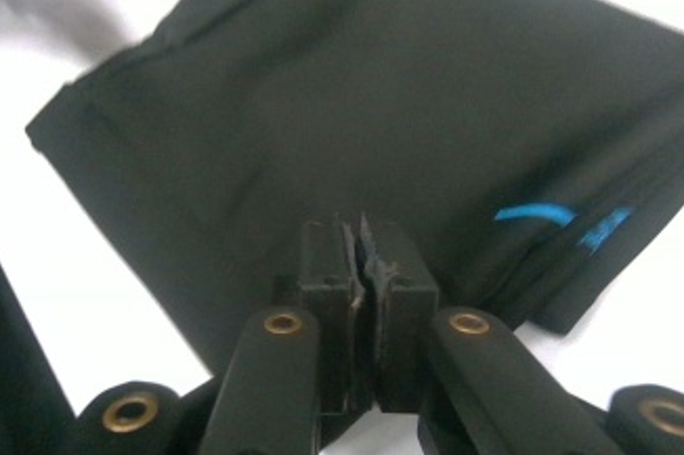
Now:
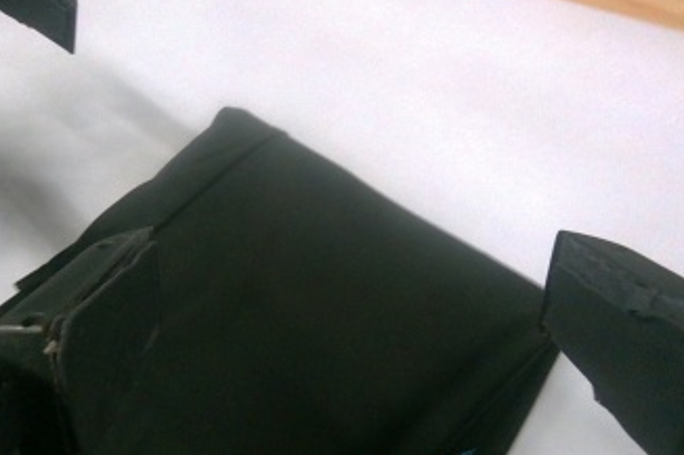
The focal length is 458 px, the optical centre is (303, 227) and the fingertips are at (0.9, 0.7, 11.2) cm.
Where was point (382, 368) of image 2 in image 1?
[521, 126]
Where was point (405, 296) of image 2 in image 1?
[546, 59]
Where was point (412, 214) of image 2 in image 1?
out of view
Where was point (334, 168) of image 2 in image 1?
out of view
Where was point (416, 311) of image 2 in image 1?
[560, 73]
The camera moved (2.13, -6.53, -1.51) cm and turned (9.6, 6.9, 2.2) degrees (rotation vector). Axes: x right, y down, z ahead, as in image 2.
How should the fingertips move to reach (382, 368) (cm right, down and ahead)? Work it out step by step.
In image 1: (521, 126)
Lens distortion: small
With the camera's turn undone = (521, 126) rotated by (-9.6, -6.9, -2.2) degrees = (450, 201)
Shift in y = 201 - 368 = -167 px
Pixels from centre = 201 - 227 = -26 px
Depth = (focal length * move down - pixels from centre * move ahead) / shift = (458 * (-6.53) - (-26) * (-1.51)) / (-167) = (-2990.74 - 39.26) / (-167) = -3030 / (-167) = 18.1 cm
Right of the camera = (x - centre x) * depth / focal length = (382 - 303) * 18.1 / 458 = 3.1 cm
Down from the camera = (y - centre y) * depth / focal length = (368 - 227) * 18.1 / 458 = 5.6 cm
Offset = (right, down, depth) - fingertips = (3.1, 5.6, 18.1) - (0.9, 0.7, 11.2) = (2.2, 4.9, 6.9) cm
Between the fingers? no
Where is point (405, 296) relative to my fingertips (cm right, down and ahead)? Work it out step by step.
In image 1: (546, 59)
Lens distortion: small
With the camera's turn undone = (546, 59) rotated by (-9.6, -6.9, -2.2) degrees = (466, 141)
Shift in y = 141 - 296 = -155 px
Pixels from centre = 141 - 227 = -86 px
Depth = (focal length * move down - pixels from centre * move ahead) / shift = (458 * (-6.53) - (-86) * (-1.51)) / (-155) = (-2990.74 - 129.86) / (-155) = -3120.6 / (-155) = 20.1 cm
Right of the camera = (x - centre x) * depth / focal length = (405 - 303) * 20.1 / 458 = 4.5 cm
Down from the camera = (y - centre y) * depth / focal length = (296 - 227) * 20.1 / 458 = 3.0 cm
Offset = (right, down, depth) - fingertips = (4.5, 3.0, 20.1) - (0.9, 0.7, 11.2) = (3.6, 2.3, 8.9) cm
Between the fingers? no
